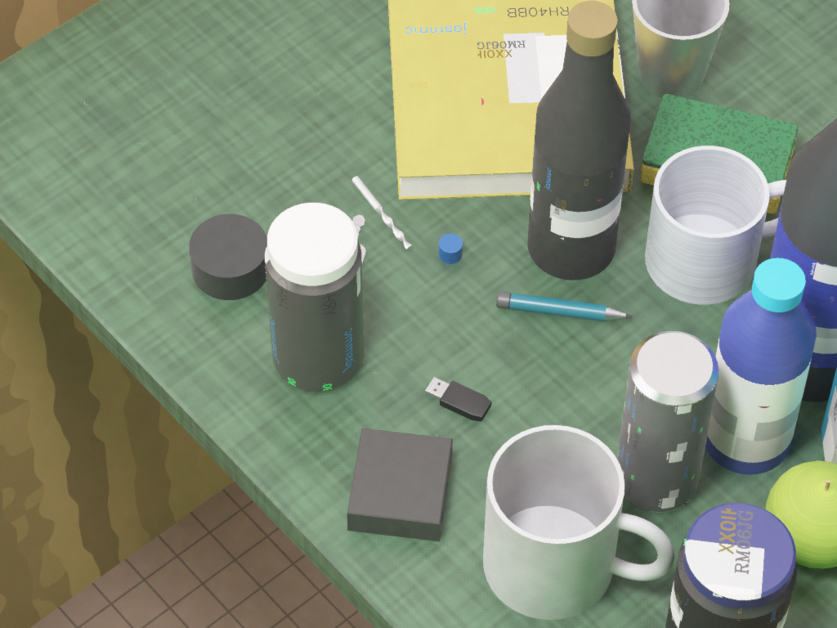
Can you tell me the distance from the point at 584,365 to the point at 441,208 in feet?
0.518

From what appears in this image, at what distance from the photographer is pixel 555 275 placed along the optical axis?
5.693ft

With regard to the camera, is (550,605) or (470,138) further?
(470,138)

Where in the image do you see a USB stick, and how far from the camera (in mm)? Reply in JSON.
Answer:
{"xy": [459, 399], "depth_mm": 1673}

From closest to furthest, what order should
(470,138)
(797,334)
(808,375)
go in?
1. (797,334)
2. (808,375)
3. (470,138)

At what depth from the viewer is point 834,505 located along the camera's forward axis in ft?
5.147

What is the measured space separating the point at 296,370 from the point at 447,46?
29.0cm

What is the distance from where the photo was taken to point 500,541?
1.543m

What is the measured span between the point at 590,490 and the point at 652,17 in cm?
39.0

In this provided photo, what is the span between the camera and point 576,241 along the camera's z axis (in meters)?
1.699

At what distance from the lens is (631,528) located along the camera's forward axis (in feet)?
5.037

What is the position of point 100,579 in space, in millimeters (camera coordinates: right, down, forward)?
(-321, 267, 2606)

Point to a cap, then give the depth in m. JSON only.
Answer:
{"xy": [450, 248], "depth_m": 1.734}

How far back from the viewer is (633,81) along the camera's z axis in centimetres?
183.4

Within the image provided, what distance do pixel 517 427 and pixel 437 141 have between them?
221 millimetres

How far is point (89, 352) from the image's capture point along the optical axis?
2.309 metres

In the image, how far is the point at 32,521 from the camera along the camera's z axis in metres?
2.437

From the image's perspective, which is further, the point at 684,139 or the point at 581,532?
the point at 684,139

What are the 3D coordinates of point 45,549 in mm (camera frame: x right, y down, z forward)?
(-359, 227, 2491)
